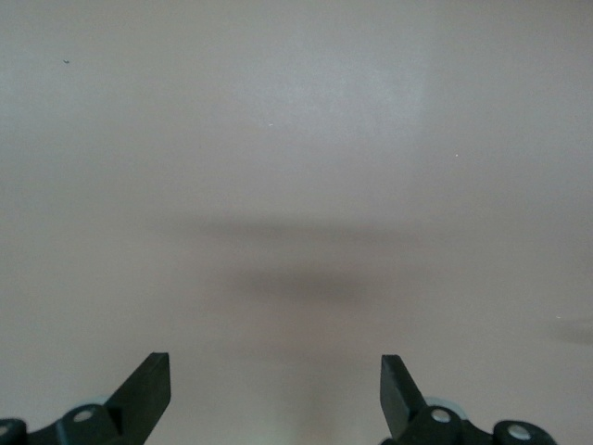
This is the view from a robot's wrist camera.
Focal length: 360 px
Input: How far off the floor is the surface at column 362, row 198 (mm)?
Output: 0
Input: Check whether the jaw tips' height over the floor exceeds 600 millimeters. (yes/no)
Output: no
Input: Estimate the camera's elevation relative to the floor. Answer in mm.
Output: 547
